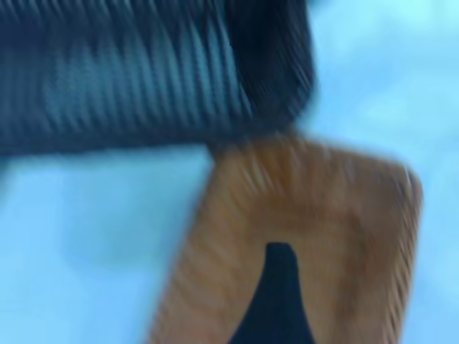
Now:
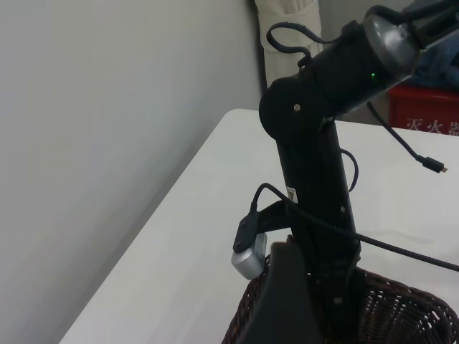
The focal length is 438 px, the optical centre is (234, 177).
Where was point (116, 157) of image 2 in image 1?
out of view
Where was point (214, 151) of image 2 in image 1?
out of view
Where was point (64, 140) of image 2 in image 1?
out of view
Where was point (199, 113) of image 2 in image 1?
out of view
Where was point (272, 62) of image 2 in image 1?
out of view
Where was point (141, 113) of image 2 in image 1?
out of view
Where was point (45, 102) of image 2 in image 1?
out of view
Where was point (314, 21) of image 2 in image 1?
out of view
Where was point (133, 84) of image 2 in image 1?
out of view
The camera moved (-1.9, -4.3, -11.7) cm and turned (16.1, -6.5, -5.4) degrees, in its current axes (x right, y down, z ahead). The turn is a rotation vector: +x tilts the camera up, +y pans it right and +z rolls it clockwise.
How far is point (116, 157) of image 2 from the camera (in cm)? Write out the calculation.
Match in image 1: out of view, so can't triangulate
Estimated depth ≈ 82.5 cm
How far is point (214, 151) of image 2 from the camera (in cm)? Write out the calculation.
Match in image 1: out of view, so can't triangulate
Estimated depth ≈ 88.4 cm
